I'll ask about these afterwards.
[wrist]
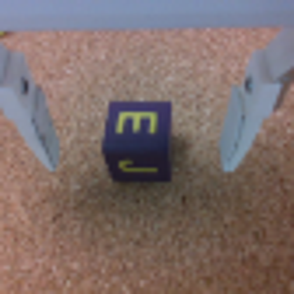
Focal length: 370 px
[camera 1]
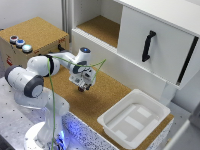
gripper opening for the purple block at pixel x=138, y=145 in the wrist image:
0.032 metres.
